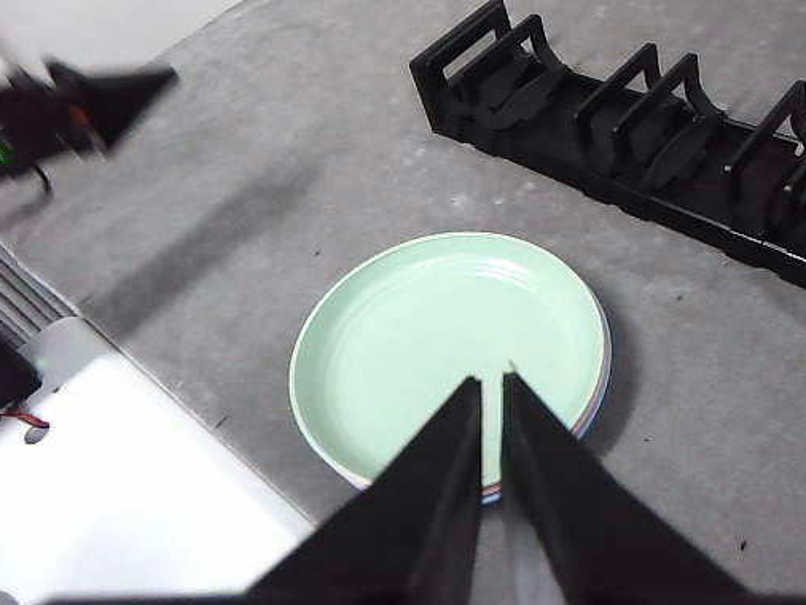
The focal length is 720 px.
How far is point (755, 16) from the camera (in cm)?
69.6
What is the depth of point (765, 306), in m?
0.471
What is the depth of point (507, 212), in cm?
58.9
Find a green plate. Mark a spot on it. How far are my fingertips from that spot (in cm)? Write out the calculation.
Where the fingertips would meet: pixel (494, 399), depth: about 12.3 cm
Green plate: pixel (438, 309), depth: about 51.9 cm
Ahead = object depth - fingertip depth = 51.9 - 12.3 = 39.6 cm
Right of the fingertips: about -3.7 cm
Down from the fingertips: about 3.0 cm
Total distance = sqrt(ahead^2 + right^2 + down^2) = sqrt(39.6^2 + (-3.7)^2 + 3.0^2) = 39.9 cm
